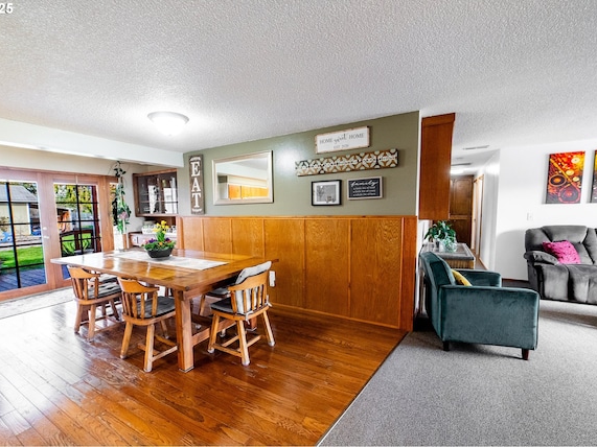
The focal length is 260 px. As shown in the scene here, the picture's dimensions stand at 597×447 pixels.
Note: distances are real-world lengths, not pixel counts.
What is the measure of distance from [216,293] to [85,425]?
1.38 m

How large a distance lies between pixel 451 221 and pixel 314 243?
232 inches

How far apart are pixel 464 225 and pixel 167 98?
7.80 meters

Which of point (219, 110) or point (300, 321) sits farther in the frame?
point (300, 321)

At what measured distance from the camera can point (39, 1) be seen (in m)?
1.23

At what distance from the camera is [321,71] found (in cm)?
191

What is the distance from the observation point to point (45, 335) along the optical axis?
280 cm

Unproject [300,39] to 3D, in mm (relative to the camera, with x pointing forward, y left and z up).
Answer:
(1533, -13, 1071)

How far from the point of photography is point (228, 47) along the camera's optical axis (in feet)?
5.25

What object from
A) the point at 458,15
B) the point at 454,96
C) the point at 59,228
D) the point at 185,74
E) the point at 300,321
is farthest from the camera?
the point at 59,228

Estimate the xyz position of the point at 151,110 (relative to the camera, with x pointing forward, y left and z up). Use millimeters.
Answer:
(2588, 1437, 1106)

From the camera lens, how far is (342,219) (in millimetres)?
3149

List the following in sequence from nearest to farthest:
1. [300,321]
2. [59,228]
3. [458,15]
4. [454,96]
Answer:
[458,15] < [454,96] < [300,321] < [59,228]

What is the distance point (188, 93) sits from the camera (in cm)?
224

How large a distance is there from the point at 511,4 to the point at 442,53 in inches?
16.6

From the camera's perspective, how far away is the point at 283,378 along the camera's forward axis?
6.81 feet

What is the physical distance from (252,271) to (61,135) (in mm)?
3113

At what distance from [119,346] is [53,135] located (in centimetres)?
263

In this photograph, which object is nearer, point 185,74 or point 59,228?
point 185,74

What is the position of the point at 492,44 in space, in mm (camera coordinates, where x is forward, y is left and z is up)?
(1581, -1170, 1077)

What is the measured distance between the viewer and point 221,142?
395cm

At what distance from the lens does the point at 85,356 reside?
2395 millimetres

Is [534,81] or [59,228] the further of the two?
[59,228]
